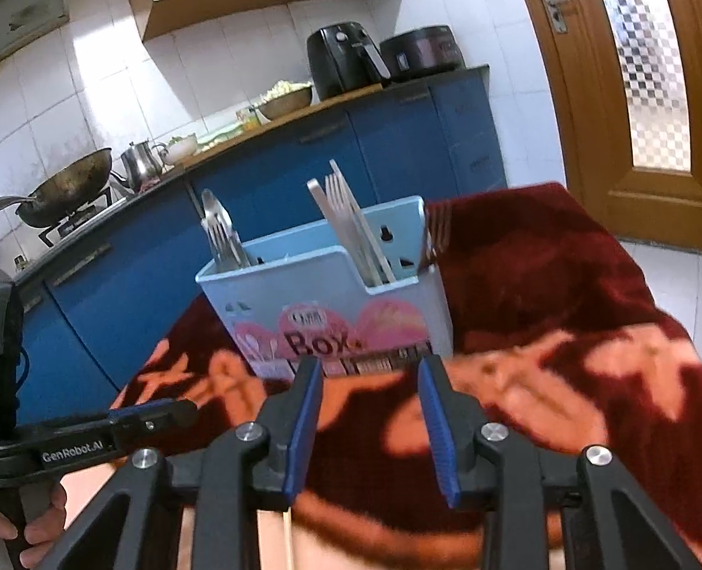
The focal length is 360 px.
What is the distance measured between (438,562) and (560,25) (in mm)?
1472

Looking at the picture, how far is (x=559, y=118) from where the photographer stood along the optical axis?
43.39 inches

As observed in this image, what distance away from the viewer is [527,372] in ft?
0.693

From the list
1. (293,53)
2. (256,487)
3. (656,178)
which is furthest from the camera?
(293,53)

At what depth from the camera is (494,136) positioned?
134.1cm

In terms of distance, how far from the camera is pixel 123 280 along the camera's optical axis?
24.90 inches

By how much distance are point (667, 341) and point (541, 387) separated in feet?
0.340

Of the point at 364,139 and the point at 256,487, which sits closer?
the point at 256,487

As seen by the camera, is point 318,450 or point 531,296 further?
point 531,296

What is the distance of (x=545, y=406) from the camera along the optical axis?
0.612 ft

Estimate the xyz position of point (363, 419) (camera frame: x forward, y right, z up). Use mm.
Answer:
(236, 8, -94)

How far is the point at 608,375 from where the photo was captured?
0.590ft

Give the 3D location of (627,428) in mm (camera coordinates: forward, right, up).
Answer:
(145, 155, -84)

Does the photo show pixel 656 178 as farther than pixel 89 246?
Yes

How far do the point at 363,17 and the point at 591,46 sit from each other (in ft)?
3.490

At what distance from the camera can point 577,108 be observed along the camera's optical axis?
102.3 cm

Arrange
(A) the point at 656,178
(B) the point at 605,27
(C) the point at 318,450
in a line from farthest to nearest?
(A) the point at 656,178, (B) the point at 605,27, (C) the point at 318,450

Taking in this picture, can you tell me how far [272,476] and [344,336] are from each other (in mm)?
192

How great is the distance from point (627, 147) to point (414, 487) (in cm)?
139.8

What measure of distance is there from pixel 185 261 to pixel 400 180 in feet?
2.189

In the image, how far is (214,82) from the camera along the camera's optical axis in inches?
42.62

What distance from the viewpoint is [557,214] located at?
35.9 centimetres

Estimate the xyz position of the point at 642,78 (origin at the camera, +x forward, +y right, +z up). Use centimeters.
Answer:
(75.9, 99.9, 71.1)
